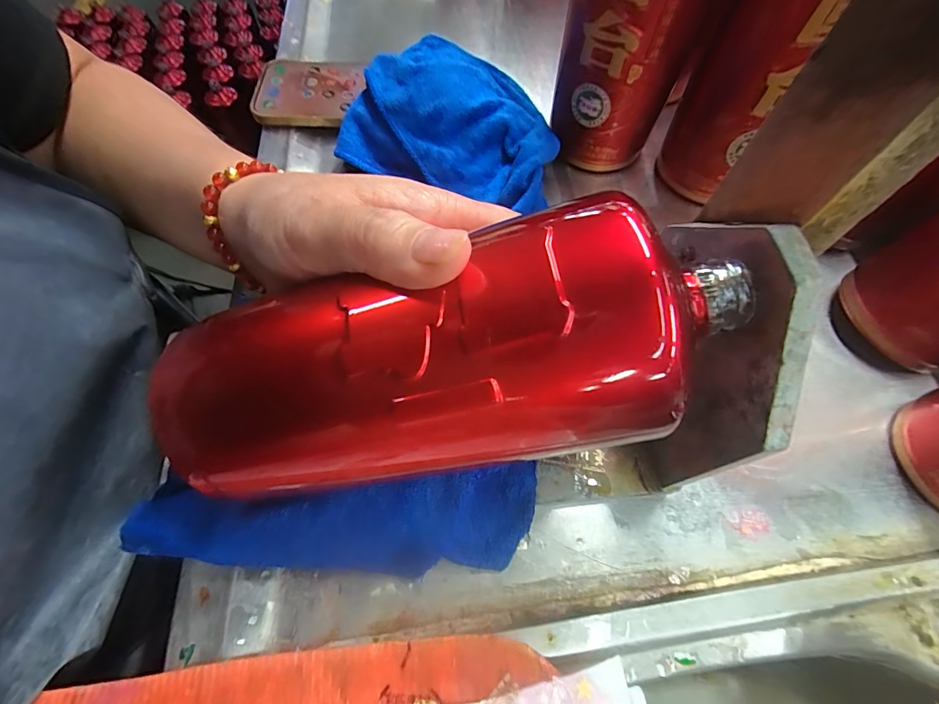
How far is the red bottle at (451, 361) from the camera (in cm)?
14.2
